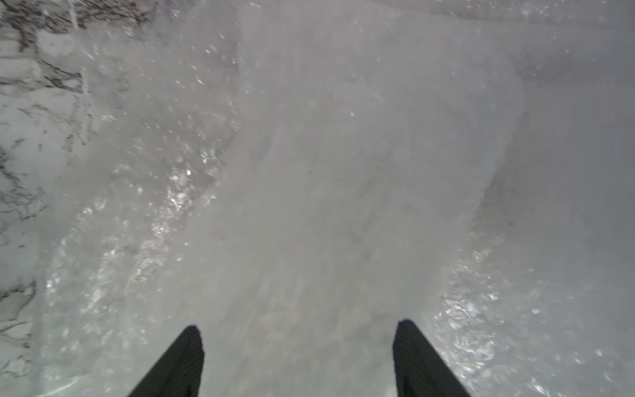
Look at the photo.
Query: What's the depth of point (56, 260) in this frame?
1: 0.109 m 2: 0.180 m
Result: 2
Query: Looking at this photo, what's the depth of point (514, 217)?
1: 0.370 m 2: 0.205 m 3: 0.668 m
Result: 2
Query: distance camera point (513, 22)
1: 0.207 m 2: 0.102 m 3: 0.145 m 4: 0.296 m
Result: 1
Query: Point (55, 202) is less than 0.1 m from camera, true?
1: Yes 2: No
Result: 2
